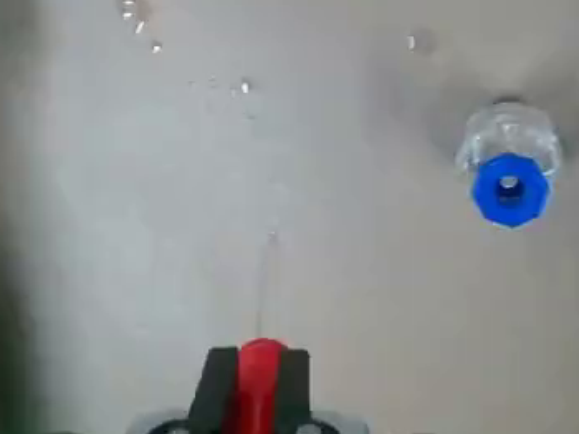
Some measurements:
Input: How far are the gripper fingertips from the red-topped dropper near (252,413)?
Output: 2.0 cm
